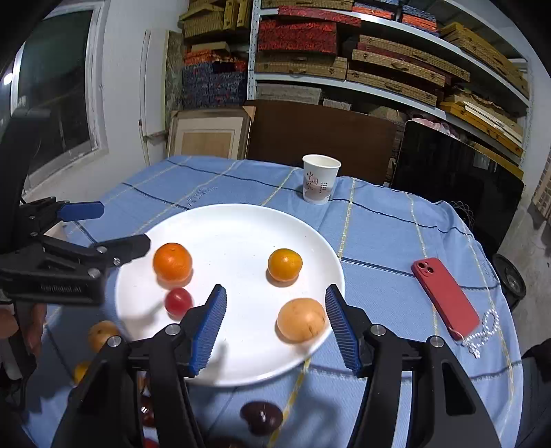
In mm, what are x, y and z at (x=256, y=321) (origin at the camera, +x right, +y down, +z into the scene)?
(-21, 87, 203)

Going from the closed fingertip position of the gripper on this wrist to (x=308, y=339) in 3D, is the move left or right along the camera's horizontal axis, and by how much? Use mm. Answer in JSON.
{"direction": "right", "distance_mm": 26}

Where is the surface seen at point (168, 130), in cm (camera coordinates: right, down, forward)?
(-81.6, -78.3, 130.1)

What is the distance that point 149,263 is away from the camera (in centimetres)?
23.7

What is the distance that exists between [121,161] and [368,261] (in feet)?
4.858

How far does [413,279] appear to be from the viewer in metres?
0.265

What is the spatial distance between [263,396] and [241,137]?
126.8 centimetres

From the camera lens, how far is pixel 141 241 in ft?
0.441

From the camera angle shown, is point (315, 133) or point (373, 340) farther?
point (315, 133)

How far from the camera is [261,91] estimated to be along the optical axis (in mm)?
1092

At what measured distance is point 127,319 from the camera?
0.154 metres

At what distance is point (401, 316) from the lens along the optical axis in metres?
0.216

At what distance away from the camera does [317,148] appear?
3.691 feet

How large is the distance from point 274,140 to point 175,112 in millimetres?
801

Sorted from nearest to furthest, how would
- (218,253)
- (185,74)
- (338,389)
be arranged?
(338,389)
(218,253)
(185,74)

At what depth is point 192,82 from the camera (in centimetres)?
117.7

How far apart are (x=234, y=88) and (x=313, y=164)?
1213 millimetres

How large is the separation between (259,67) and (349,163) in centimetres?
79.5

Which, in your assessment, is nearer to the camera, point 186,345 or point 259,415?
point 186,345

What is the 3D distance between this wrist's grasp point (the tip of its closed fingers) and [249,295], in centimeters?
11.0

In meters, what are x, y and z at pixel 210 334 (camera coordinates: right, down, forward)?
(-0.031, 0.047, 0.089)

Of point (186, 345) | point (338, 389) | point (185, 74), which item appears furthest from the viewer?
point (185, 74)

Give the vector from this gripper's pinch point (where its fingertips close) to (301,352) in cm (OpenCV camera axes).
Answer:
(1.9, 5.8, 2.4)

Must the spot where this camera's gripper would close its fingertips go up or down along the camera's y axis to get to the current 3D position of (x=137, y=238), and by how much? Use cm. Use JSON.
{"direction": "up", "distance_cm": 3.4}

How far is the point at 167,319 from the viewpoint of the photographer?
189mm

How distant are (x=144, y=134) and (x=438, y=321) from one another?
1.677 m

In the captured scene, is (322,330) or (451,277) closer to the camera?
(322,330)
